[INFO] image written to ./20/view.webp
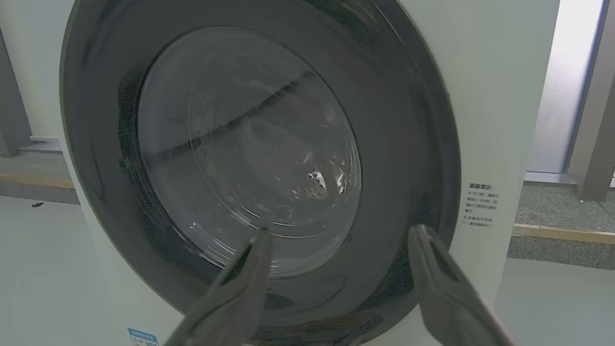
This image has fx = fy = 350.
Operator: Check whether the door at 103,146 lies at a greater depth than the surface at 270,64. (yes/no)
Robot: yes
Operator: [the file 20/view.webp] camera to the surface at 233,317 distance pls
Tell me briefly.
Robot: Somewhere near 7.7 cm.
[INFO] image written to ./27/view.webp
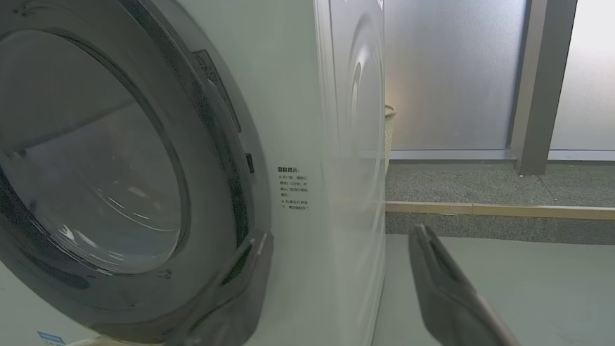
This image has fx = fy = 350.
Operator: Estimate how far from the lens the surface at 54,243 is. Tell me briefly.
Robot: Around 50.1 cm.
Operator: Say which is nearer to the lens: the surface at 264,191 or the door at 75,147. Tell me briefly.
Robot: Looks like the surface at 264,191.
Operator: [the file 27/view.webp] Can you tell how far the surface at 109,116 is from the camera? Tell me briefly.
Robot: The depth is 44.0 cm.
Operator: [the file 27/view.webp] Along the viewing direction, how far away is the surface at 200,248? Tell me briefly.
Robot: Looks like 38.1 cm.
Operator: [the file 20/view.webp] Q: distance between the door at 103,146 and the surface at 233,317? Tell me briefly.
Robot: I'd say 45.9 cm.
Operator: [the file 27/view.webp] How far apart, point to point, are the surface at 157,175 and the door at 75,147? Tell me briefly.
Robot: Roughly 12.8 cm in a straight line.
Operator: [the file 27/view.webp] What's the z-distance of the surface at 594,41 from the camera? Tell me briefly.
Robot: 100.7 cm from the camera.
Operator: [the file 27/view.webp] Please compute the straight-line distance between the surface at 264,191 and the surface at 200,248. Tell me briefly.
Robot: 9.9 cm
